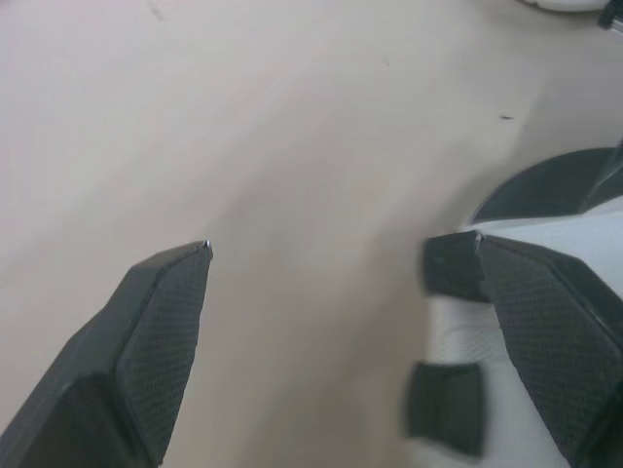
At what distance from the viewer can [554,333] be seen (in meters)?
0.07

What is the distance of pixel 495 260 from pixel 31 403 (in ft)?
0.31

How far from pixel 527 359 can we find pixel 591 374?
0.058 feet

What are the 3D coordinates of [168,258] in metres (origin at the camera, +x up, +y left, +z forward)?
(-0.006, 0.031, 0.082)

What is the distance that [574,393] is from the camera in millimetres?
65

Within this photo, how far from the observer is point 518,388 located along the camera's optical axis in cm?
9.8

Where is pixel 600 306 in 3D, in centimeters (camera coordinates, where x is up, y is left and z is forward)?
(-1.2, -4.7, 6.2)

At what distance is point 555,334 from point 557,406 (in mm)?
13

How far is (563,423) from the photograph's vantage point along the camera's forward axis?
68 millimetres

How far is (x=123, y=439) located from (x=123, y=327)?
0.060ft

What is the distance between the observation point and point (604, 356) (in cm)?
5.9

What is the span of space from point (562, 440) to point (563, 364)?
0.044 feet

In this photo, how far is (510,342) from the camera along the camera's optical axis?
0.281ft

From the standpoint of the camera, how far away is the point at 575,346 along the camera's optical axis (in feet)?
0.21

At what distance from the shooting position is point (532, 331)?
0.08 metres

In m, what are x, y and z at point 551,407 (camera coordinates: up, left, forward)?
(-0.033, -0.045, 0.071)

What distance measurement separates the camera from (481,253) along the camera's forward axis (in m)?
0.10
